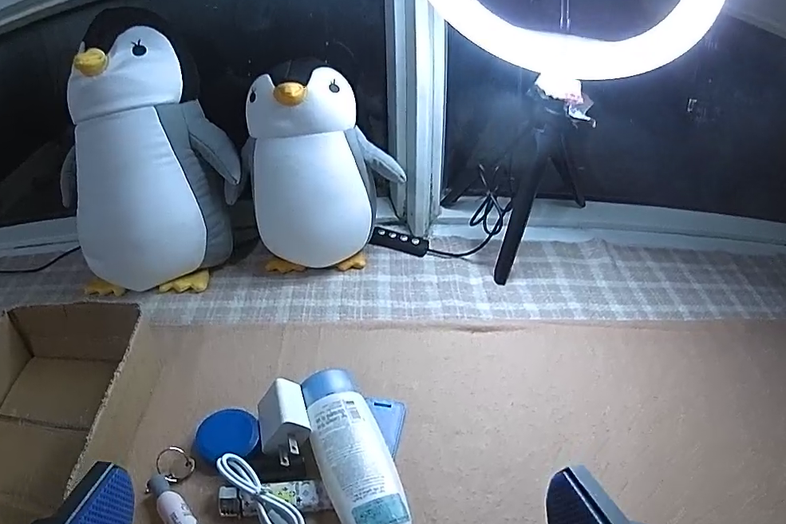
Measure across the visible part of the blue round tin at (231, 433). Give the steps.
Physical span ≈ 5.1 cm
Opposite edges: (192, 446), (258, 426)
Apparent span = sqrt((258 - 192)^2 + (446 - 426)^2) = 69 px
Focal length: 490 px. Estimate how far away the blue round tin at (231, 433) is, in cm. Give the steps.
Distance = focal length * physical span / apparent span = 490 * 5.1 / 69 = 36.2 cm
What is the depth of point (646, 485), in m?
0.300
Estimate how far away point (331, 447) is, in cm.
31.4
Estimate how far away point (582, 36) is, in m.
0.329
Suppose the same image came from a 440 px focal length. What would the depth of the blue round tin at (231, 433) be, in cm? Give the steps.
Distance = focal length * physical span / apparent span = 440 * 5.1 / 69 = 32.5 cm
